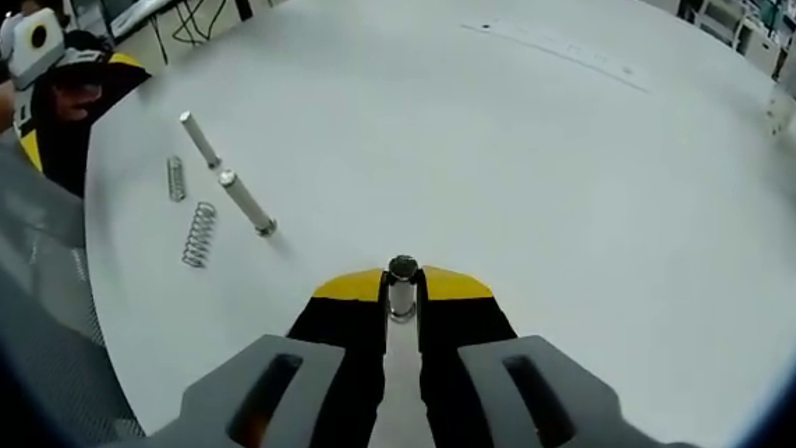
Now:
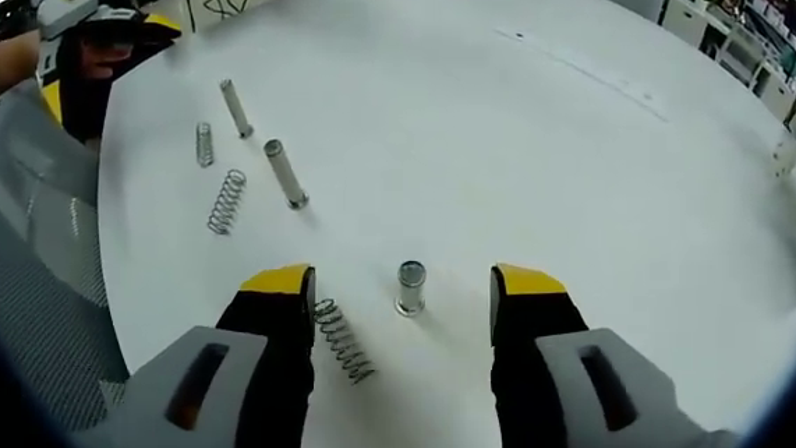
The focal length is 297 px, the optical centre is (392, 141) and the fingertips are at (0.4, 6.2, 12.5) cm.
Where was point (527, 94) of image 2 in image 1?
[501, 84]
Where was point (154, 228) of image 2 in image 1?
[136, 267]
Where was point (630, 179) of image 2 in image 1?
[620, 158]
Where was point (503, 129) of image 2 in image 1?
[479, 124]
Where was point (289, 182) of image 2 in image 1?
[252, 210]
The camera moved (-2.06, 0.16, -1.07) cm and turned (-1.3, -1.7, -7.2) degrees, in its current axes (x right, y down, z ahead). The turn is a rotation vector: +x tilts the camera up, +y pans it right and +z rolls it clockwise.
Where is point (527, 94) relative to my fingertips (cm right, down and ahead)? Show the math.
In image 1: (501, 84)
Lens distortion: too large to triangulate
Depth: about 29.2 cm
Right of the camera: about 14.5 cm
Down from the camera: about -5.1 cm
From the fingertips = (right, down, depth) - fingertips = (14.5, -5.1, 29.2) - (0.4, 6.2, 12.5) = (14.1, -11.3, 16.7) cm
Between the fingers? no
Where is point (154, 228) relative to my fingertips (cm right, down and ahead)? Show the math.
In image 1: (136, 267)
Lens distortion: too large to triangulate
Depth: about 18.1 cm
Right of the camera: about -20.0 cm
Down from the camera: about 7.3 cm
From the fingertips = (right, down, depth) - fingertips = (-20.0, 7.3, 18.1) - (0.4, 6.2, 12.5) = (-20.4, 1.1, 5.6) cm
Between the fingers? no
